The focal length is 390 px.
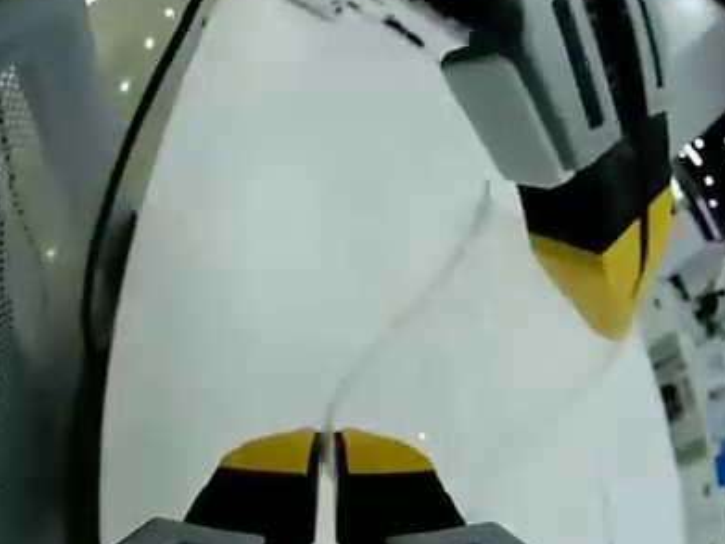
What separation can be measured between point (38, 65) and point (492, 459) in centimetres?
43.2

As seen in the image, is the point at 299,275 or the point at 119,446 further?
the point at 299,275

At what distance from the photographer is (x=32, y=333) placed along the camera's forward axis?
0.152 meters

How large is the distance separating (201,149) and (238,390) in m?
0.199

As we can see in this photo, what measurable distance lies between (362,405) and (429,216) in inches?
10.39

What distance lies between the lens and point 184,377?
0.202m

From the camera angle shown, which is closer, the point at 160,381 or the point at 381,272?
the point at 160,381

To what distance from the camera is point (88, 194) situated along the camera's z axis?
0.194 m

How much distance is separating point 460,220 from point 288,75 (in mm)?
294

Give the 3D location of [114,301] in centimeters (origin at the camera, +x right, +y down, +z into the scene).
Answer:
(-14.8, 2.1, 20.1)

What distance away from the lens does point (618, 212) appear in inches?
3.16

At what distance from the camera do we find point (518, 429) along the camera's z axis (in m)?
0.364

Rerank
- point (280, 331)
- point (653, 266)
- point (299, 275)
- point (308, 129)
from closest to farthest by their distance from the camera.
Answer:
point (653, 266) < point (280, 331) < point (299, 275) < point (308, 129)

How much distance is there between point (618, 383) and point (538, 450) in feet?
1.294

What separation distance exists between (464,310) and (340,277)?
6.18 inches

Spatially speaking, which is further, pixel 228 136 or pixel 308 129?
pixel 308 129

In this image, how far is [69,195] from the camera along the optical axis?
177 millimetres

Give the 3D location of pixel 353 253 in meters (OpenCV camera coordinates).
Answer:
(-0.008, -0.016, 0.344)

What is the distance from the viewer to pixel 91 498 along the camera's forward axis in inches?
5.53

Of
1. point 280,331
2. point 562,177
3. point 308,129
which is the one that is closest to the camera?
point 562,177

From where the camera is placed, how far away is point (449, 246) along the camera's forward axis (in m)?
0.456

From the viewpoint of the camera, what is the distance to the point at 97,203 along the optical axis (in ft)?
0.677

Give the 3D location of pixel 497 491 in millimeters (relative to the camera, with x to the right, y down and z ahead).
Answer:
(127, 201, 304)
